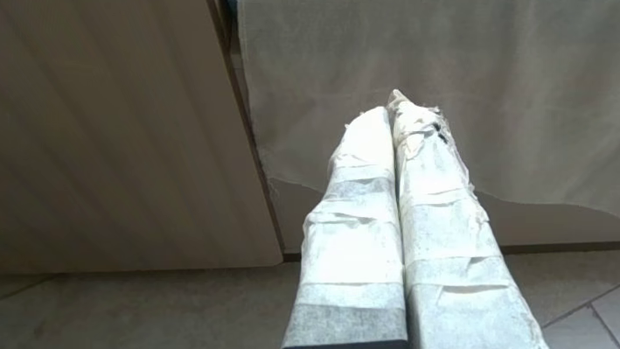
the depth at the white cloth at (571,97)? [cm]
39.7 cm
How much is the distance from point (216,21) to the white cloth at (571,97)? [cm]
25.8 cm
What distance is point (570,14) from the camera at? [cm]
34.3 cm
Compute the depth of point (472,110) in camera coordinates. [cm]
41.7 cm
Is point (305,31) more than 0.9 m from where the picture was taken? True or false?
false
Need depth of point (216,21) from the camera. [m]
0.345 m
